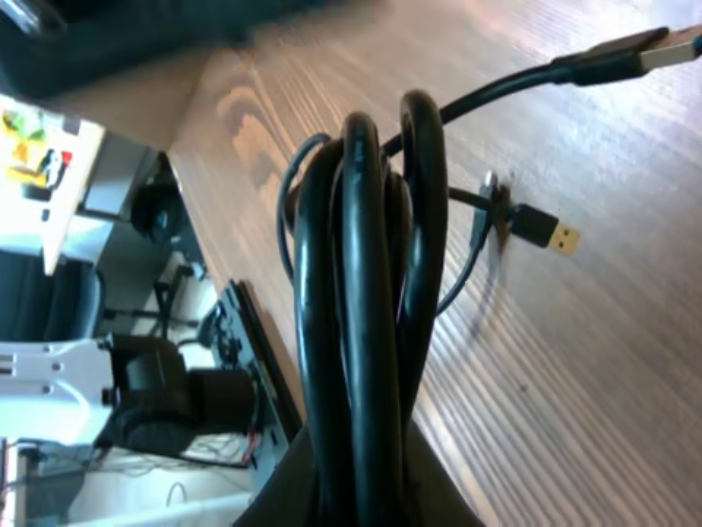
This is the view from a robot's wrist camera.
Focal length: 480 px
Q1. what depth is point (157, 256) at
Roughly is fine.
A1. 273 cm.

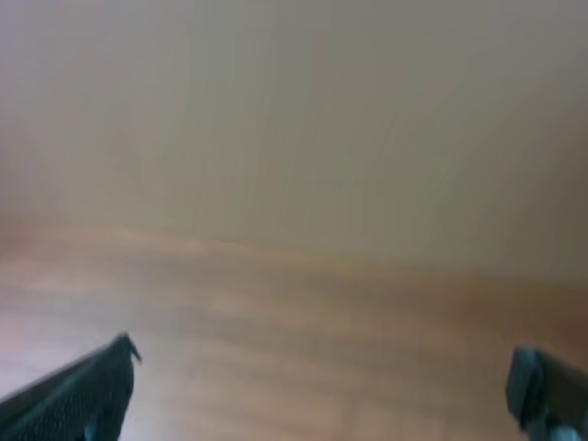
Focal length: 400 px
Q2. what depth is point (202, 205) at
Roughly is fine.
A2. 75 cm.

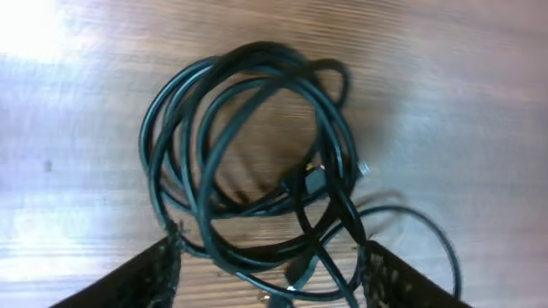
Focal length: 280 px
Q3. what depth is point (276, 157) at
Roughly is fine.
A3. 20 cm.

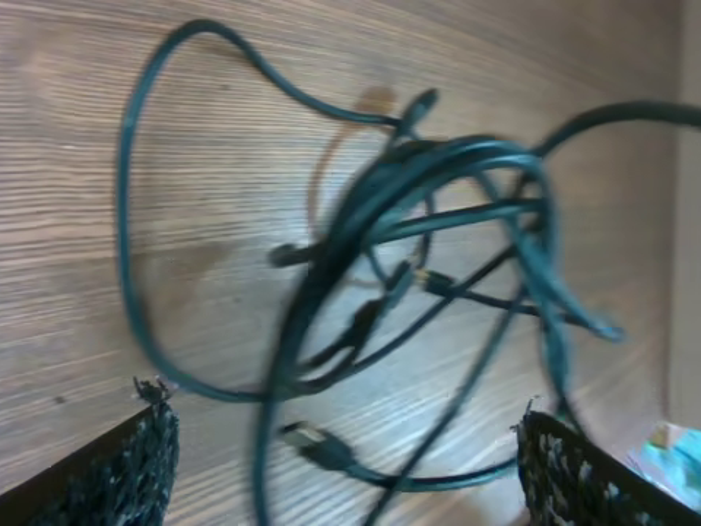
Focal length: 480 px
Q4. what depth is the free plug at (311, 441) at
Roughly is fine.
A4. 31 cm.

